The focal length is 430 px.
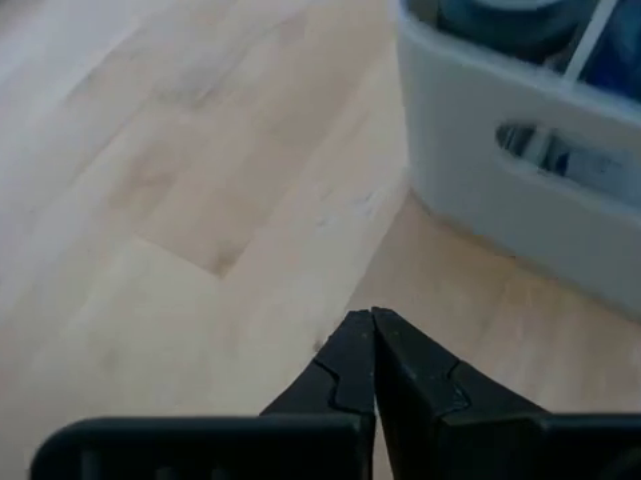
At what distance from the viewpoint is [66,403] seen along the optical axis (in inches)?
5.86

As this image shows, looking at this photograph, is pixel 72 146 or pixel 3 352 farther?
pixel 72 146

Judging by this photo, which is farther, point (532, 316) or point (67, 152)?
point (67, 152)

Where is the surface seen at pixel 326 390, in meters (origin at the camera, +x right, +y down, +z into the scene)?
(0.001, 0.023, 0.065)

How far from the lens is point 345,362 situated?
2.95 inches

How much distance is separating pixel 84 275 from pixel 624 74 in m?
0.190

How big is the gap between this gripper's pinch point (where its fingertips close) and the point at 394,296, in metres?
0.046

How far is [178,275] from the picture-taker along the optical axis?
16.8cm

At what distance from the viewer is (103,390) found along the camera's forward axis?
0.490 feet

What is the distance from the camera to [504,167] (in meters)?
0.126

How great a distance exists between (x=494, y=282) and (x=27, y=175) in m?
0.211

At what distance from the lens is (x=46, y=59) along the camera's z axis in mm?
247

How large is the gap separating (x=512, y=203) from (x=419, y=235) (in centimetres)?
3.7

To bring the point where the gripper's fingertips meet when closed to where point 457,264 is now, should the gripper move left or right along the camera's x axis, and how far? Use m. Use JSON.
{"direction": "right", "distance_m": 0.038}

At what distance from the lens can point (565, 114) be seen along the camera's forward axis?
99mm

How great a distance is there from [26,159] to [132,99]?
0.190 ft

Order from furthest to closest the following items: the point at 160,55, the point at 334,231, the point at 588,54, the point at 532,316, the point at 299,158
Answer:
1. the point at 160,55
2. the point at 299,158
3. the point at 334,231
4. the point at 532,316
5. the point at 588,54

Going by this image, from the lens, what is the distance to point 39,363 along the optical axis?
15.7 cm

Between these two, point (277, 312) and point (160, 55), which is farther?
point (160, 55)

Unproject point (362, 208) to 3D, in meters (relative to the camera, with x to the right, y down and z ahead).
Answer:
(0.017, -0.012, 0.173)

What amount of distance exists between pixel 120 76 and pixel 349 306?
0.584 ft

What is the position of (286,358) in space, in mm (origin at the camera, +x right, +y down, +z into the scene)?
(-12, 40, 148)

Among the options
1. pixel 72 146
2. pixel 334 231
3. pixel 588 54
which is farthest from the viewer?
pixel 72 146

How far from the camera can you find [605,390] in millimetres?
130

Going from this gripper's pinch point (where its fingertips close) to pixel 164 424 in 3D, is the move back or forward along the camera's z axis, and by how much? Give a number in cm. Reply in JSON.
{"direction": "back", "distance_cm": 7.3}

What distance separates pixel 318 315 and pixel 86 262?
0.099 metres

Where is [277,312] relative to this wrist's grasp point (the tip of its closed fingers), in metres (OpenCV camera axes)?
(-0.027, 0.006, 0.047)
